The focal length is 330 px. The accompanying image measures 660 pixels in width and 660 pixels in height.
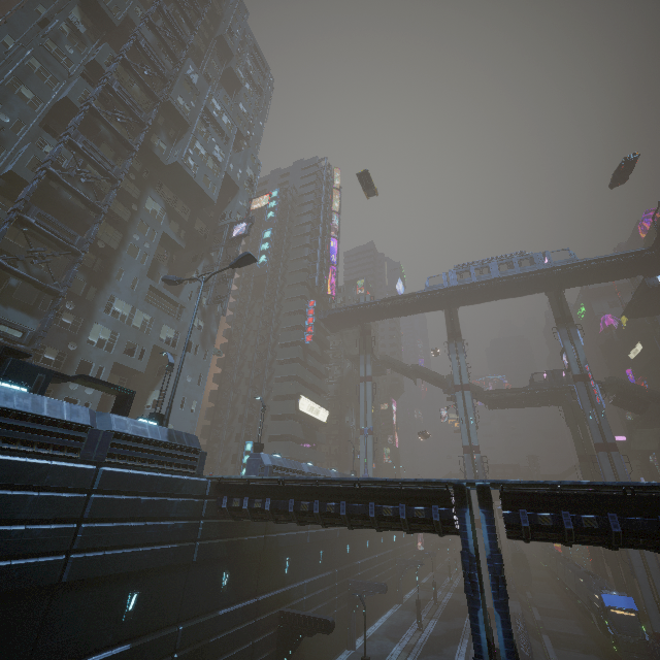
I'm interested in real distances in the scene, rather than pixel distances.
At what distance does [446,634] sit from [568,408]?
37485 millimetres

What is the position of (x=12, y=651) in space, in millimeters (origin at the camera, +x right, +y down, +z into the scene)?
(-9474, 9597, 9859)

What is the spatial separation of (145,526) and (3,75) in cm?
3279

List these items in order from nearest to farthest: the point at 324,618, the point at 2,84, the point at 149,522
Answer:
the point at 149,522
the point at 324,618
the point at 2,84

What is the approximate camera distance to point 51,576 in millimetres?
10789

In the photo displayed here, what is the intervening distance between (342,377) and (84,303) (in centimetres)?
5250

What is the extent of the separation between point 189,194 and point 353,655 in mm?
47782

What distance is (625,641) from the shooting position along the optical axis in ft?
97.1

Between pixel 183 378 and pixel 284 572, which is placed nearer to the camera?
pixel 284 572

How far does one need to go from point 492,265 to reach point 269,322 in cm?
3771

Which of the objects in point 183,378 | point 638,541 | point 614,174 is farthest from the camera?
point 614,174

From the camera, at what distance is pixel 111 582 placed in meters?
12.6

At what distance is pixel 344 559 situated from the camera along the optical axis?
1233 inches

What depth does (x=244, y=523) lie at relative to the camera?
764 inches

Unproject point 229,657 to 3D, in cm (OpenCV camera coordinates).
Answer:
(-515, 1676, 1689)

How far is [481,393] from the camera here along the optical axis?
199ft

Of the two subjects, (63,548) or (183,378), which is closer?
(63,548)

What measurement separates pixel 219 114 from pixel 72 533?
156ft

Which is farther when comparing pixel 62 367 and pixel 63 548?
pixel 62 367

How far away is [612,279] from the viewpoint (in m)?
47.3

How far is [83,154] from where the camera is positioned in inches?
1025

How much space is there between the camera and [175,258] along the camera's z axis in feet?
138

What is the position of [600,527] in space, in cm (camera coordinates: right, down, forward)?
(923, 673, 1125)
